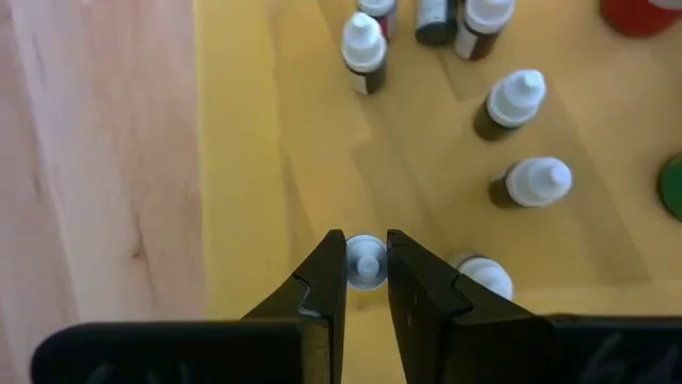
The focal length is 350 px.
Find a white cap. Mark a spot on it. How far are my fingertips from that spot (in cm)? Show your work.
Where the fingertips would meet: pixel (372, 249), depth: about 10.9 cm
White cap: pixel (540, 177), depth: about 11.9 cm
Ahead = object depth - fingertip depth = 11.9 - 10.9 = 1.0 cm
Right of the fingertips: about 5.9 cm
Down from the fingertips: about -2.3 cm
Total distance = sqrt(ahead^2 + right^2 + down^2) = sqrt(1.0^2 + 5.9^2 + (-2.3)^2) = 6.4 cm
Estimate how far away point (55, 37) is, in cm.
20.6
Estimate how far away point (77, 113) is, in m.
0.20
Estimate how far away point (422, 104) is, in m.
0.17
